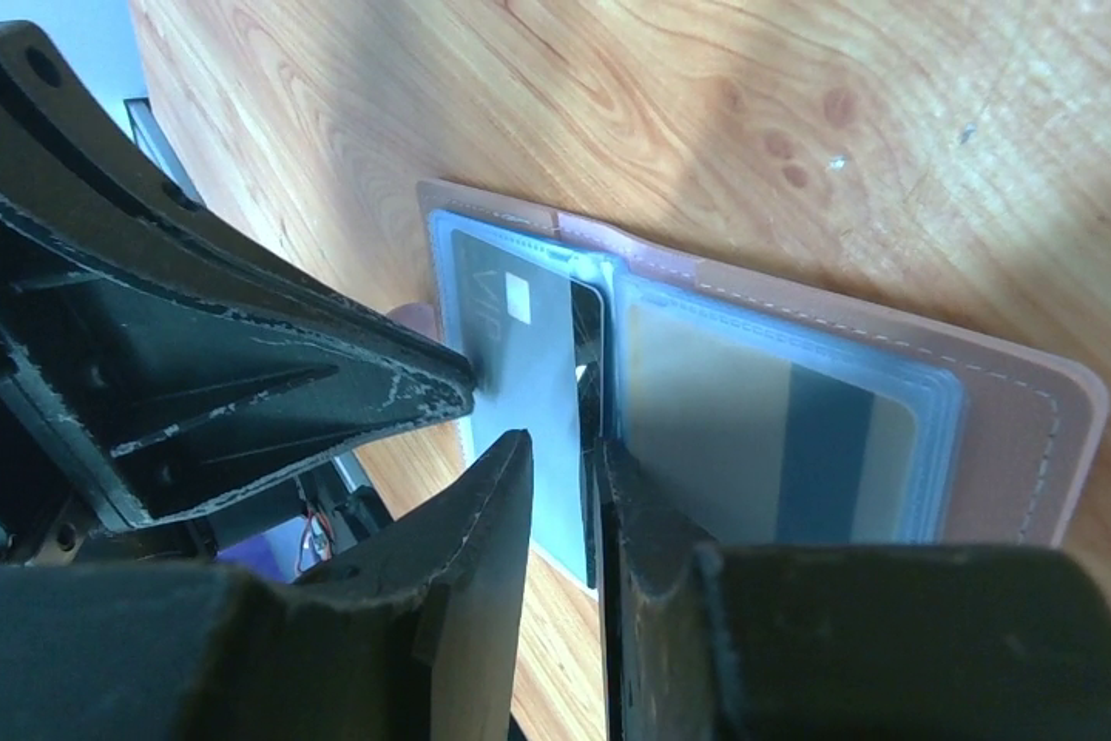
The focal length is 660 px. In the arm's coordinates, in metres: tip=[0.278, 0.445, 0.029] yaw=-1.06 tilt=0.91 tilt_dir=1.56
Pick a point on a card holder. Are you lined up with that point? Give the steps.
Card holder: at (1028, 433)
Where the gripper would land if lowered vertically: (577, 438)
Error right in the image ~ 0.083 m
Error up in the image ~ 0.040 m
Image right, in the arm's axes = (cos(yaw), sin(yaw)) = (cos(-1.06), sin(-1.06)) = (0.489, -0.872)
Image up, in the arm's axes = (-sin(yaw), cos(yaw)) = (0.872, 0.489)
Move = error right * image right + error up * image up = 0.083 * (0.489, -0.872) + 0.040 * (0.872, 0.489) = (0.075, -0.053) m
Target = tip + move = (0.278, 0.445) + (0.075, -0.053) = (0.353, 0.392) m
Length of the move = sqrt(0.075**2 + (-0.053)**2) = 0.092 m
Lined up (within 0.02 m)? 0.092 >= 0.02, so no
